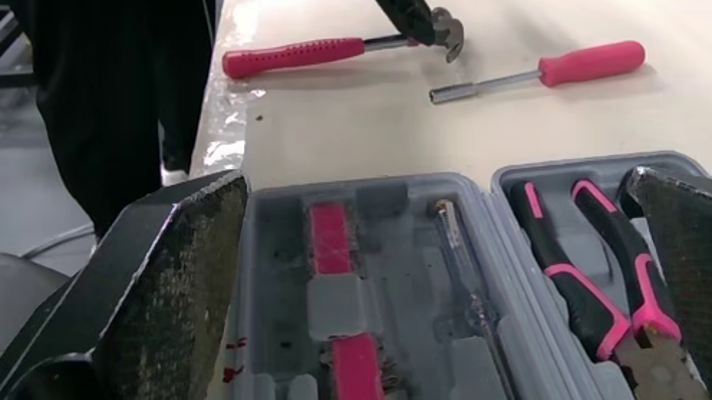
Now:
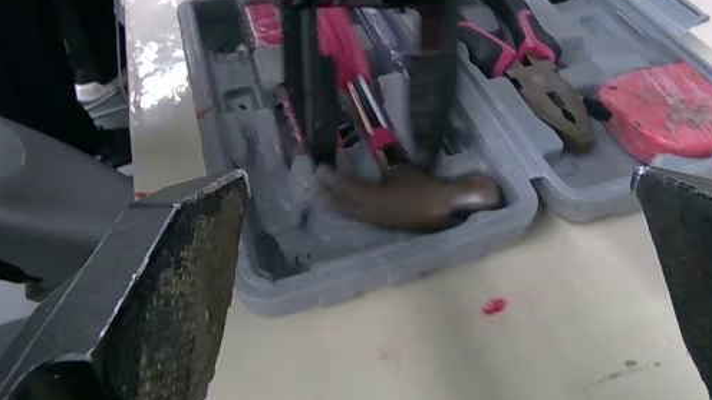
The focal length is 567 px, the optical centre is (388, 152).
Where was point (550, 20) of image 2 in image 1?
hidden
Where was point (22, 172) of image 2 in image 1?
hidden
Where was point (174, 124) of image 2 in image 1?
hidden
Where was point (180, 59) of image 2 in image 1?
hidden
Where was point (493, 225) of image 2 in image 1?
out of view
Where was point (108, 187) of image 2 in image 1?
hidden
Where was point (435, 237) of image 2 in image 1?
out of view
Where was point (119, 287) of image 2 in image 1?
on the gripper
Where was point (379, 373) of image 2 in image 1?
out of view
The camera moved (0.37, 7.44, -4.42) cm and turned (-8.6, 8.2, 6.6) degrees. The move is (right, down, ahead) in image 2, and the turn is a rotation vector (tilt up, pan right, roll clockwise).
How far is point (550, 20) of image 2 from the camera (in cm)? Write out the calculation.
Match in image 1: hidden, so can't triangulate
Depth ≈ 31.0 cm
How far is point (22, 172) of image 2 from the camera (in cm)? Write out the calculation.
Match in image 1: hidden, so can't triangulate
Depth ≈ 35.0 cm
